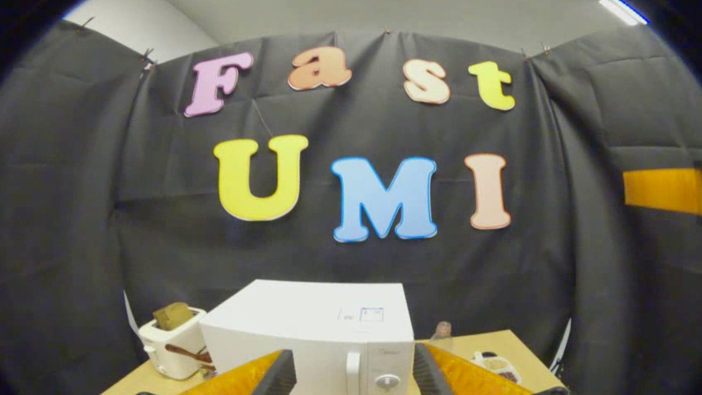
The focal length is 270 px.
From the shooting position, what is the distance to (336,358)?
0.392 m

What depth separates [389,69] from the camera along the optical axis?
944 millimetres

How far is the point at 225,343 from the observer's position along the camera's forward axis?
423 mm

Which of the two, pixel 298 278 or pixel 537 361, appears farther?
pixel 298 278

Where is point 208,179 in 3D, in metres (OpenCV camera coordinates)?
(-0.513, -0.090, 0.861)

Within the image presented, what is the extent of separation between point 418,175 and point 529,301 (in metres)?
0.732

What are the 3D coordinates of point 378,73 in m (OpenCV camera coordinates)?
(0.106, -0.567, 0.945)

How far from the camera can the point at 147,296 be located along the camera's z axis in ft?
2.577

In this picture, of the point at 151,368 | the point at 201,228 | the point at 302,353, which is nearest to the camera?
the point at 302,353

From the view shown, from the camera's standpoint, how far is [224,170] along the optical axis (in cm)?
86.7

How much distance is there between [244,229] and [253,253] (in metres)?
0.101

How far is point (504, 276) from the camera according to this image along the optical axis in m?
0.841

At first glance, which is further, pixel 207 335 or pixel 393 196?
pixel 393 196

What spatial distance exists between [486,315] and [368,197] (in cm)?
69.2

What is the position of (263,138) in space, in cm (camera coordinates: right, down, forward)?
(-31.2, -25.0, 90.8)

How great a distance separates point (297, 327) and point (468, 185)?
0.784 m

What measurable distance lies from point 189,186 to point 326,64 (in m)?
0.749

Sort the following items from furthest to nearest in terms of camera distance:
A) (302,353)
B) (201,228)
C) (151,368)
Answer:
(201,228) > (151,368) > (302,353)

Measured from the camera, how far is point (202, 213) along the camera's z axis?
33.38 inches

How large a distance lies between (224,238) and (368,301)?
0.585 m

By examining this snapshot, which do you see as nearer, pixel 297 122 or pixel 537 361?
pixel 537 361

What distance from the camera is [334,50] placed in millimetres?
948

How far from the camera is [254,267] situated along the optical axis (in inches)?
33.96
